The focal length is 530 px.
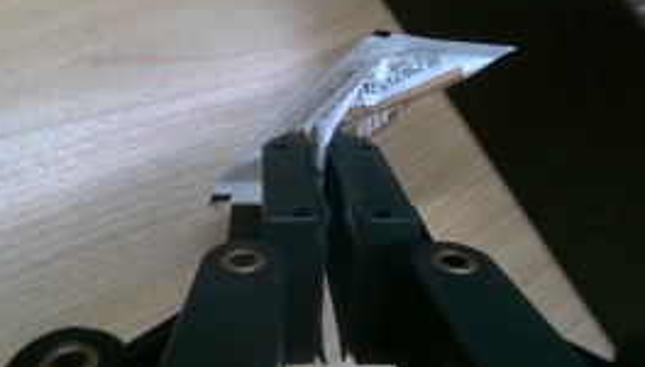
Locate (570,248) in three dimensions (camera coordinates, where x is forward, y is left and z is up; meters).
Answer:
(0.156, -0.068, -0.018)

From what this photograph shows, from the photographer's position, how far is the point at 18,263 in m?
0.12

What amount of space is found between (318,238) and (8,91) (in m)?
0.10

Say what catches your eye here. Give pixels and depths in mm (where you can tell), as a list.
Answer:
- sachet (394, 74)
- box wall (538, 99): 139 mm

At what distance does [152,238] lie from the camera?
0.427 feet

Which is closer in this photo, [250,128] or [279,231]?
[279,231]

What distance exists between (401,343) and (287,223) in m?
0.02

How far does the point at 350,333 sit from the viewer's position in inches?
3.26

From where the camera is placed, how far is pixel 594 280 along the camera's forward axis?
15.4 centimetres

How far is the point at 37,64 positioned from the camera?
5.17 inches

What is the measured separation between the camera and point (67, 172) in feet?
0.42

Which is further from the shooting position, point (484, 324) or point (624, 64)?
point (624, 64)

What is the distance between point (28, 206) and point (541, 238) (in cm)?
14.2

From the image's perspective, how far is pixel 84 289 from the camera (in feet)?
0.40

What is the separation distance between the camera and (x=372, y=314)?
8.2cm

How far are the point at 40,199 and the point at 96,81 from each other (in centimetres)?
3.4

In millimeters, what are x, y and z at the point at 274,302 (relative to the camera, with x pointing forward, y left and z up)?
(64, 6, -14)
